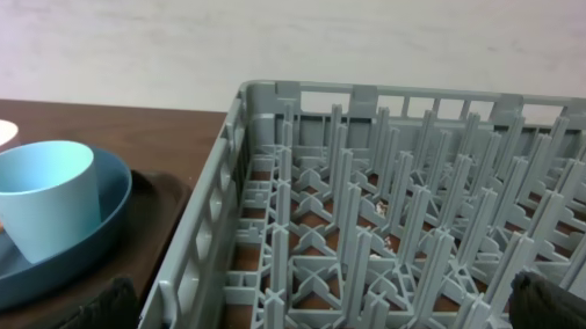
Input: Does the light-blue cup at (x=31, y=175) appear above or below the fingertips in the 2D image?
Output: In the 2D image, the light-blue cup at (x=31, y=175) is above the fingertips.
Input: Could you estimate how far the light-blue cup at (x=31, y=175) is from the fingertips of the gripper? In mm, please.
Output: 313 mm from the fingertips.
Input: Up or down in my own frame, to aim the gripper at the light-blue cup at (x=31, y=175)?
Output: Shift down.
